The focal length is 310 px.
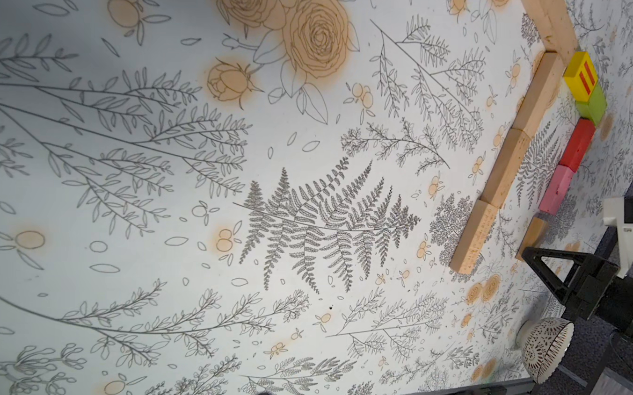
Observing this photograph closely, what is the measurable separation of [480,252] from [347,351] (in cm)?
19.4

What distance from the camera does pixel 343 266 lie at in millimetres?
246

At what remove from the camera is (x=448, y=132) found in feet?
0.859

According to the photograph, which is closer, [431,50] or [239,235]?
[239,235]

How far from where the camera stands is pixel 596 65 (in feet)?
1.172

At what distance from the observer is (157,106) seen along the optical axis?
0.162 metres

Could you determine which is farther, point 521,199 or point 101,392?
point 521,199

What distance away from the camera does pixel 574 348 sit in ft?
2.028

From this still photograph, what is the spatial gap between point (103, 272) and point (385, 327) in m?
0.229

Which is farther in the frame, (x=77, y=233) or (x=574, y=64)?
(x=574, y=64)

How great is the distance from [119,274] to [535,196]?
1.430 ft

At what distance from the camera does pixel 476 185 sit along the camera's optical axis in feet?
0.994

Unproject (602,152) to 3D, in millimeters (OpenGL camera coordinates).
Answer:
(461, 69, -449)

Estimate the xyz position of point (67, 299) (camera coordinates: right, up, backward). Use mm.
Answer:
(-116, -47, -167)

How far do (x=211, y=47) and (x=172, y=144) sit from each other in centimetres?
4.7

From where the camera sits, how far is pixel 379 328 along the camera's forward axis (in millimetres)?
290

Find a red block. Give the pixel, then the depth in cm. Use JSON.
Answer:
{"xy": [578, 144], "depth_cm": 36.9}

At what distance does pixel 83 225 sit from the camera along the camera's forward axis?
0.161 metres
